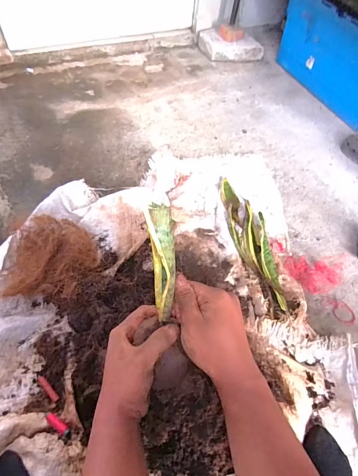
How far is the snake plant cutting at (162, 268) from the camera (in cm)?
34.5
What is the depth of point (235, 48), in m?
1.395
